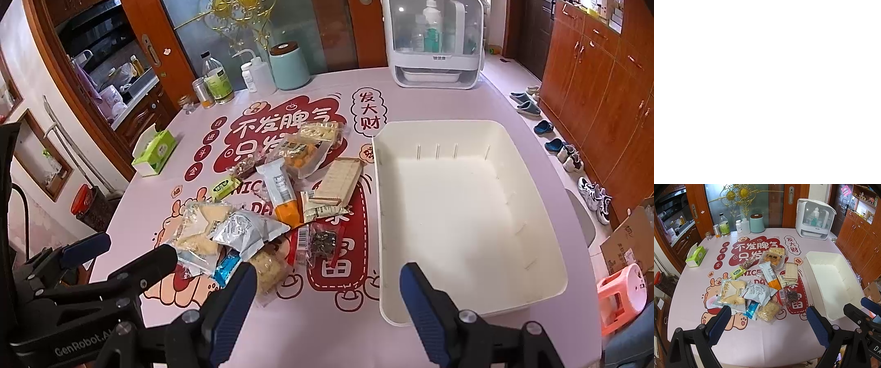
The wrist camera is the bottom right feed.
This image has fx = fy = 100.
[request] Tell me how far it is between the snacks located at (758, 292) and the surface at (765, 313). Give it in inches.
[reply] approximately 3.1 inches
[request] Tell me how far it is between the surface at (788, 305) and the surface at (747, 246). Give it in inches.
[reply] approximately 16.8 inches
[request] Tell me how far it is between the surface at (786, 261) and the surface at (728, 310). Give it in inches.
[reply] approximately 16.9 inches
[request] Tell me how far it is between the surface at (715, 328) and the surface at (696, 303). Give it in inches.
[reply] approximately 15.7 inches
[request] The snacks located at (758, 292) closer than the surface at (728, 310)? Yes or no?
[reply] no
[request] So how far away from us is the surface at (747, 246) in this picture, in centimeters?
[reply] approximately 57.0 centimeters
